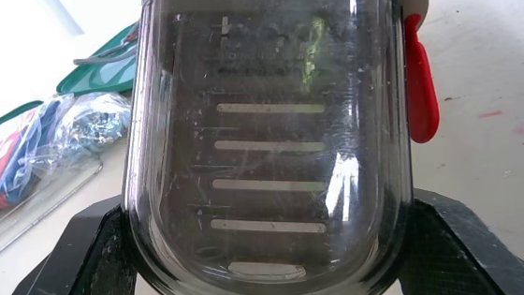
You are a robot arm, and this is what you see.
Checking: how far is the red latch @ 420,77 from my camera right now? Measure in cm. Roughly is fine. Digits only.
8
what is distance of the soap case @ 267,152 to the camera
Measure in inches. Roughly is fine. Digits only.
3
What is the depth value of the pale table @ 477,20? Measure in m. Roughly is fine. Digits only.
0.27
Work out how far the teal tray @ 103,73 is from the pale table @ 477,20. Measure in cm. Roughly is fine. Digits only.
46
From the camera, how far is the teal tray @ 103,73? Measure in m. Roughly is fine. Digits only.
0.54
